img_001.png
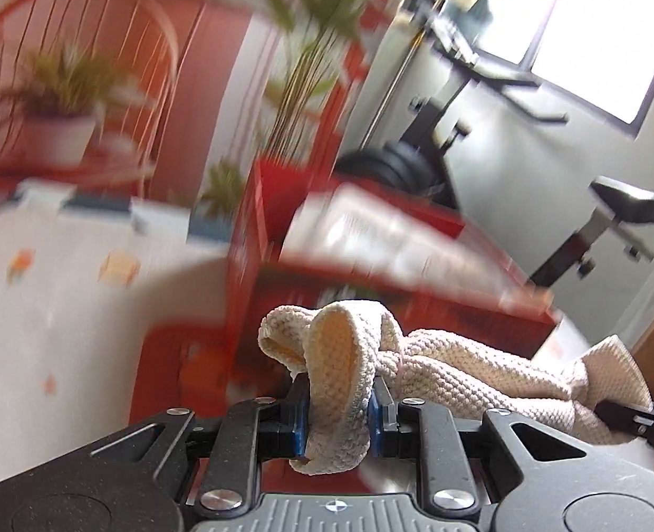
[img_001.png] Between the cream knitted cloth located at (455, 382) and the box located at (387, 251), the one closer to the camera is the cream knitted cloth.
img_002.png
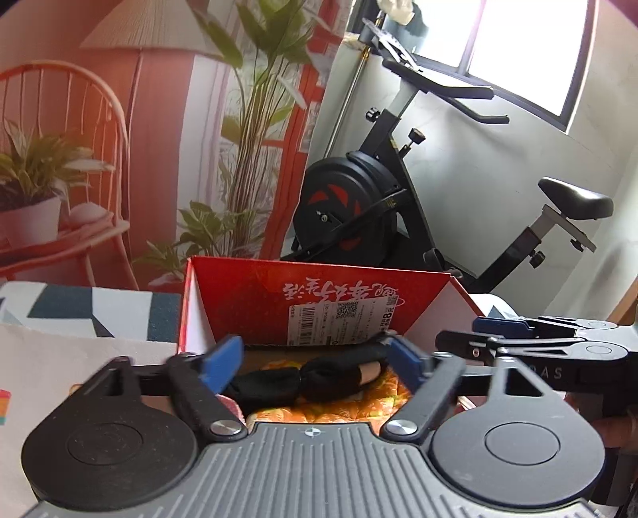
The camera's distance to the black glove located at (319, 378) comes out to 26.2 centimeters.
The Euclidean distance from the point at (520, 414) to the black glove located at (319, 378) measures 22.2 centimeters.
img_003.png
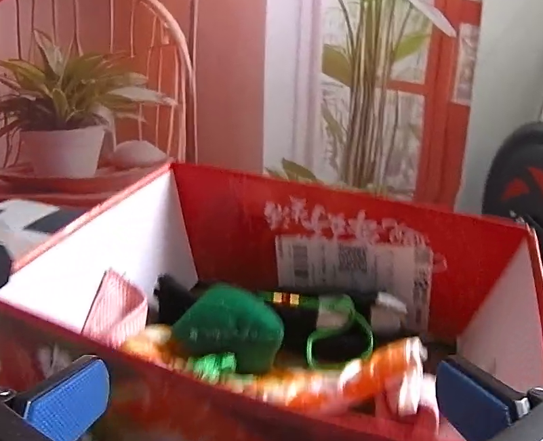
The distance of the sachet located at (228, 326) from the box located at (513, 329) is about 18.5 centimeters.
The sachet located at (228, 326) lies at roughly 32.7 centimeters from the camera.
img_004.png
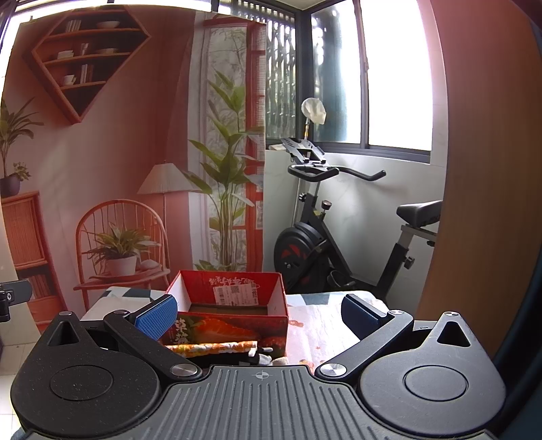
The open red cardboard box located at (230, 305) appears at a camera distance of 77.1 centimeters.
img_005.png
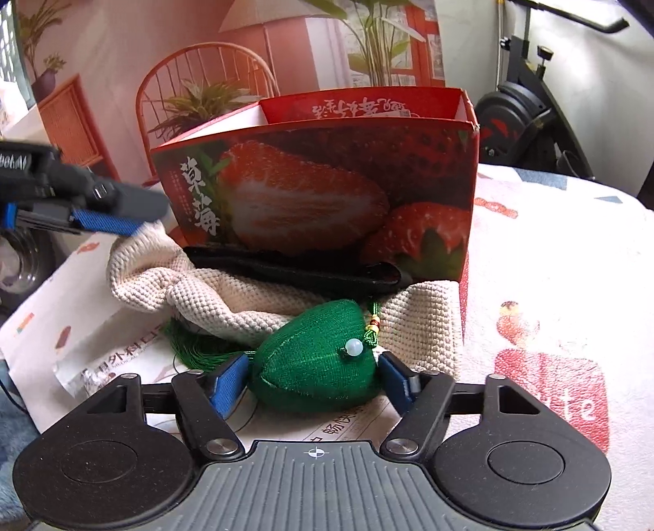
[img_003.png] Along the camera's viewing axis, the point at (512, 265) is 35.0 centimeters out.
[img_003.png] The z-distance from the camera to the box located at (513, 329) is 29.1 centimeters.
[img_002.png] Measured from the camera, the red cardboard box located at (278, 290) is 29.3 centimeters away.
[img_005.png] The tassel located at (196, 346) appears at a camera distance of 20.2 centimeters.
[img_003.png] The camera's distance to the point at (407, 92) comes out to 83.8 centimeters.
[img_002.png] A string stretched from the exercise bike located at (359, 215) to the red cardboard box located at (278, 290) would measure 77.7 centimeters.
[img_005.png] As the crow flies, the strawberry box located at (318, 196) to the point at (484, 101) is 106.7 centimeters.
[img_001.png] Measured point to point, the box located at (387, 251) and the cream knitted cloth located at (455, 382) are 14.5 centimeters apart.
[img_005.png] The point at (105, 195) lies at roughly 12.4 centimeters from the camera.
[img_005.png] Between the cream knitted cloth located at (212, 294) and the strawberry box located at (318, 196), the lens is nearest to the cream knitted cloth.
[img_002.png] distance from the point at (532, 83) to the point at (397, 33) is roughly 69.3 centimeters
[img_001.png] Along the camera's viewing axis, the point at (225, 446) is 7.6 centimeters out.
